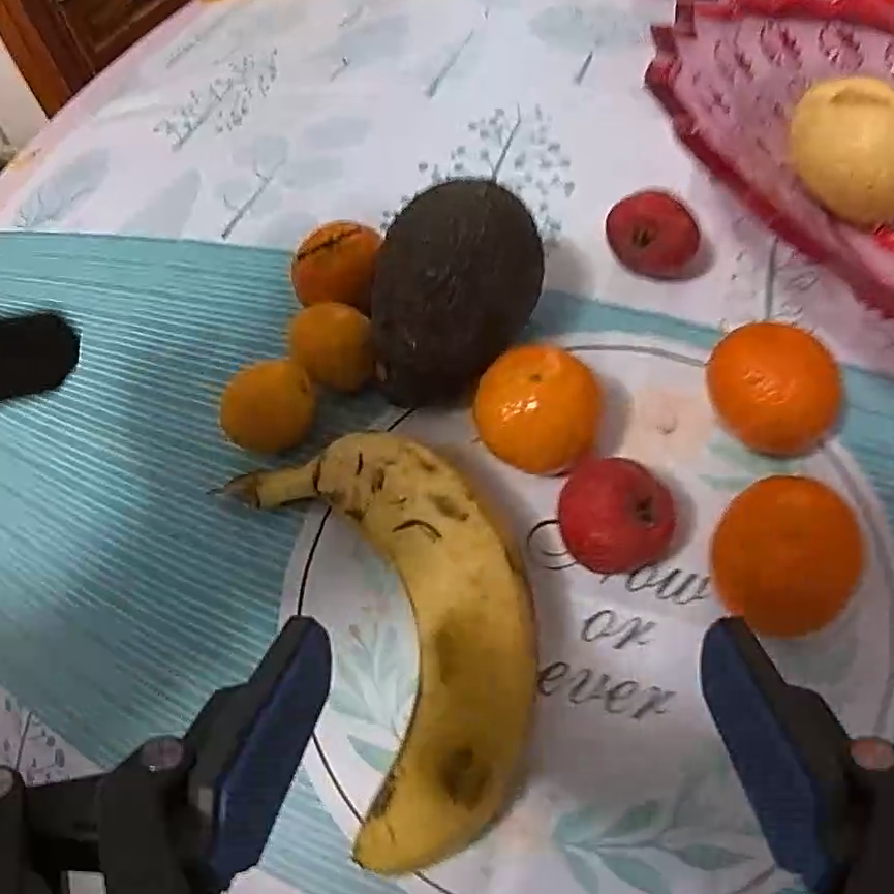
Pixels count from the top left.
Which way does the spotted banana have to go in the picture to reach the dark avocado? Up or down?
Answer:
Up.
Where is the yellow apple relative to the dark avocado in the image, left or right?
Answer:
Right.
With the gripper fingers opening to 100 millimeters, is the dark avocado too wide to fit between them? Write 1 for yes and 0 for no.
Answer:
0
Which way must the yellow apple move to reach the spotted banana, left or right?
Answer:
Left.
Assuming the yellow apple stays put, should the spotted banana be carried down or up in the picture to reach it?
Answer:
Up.
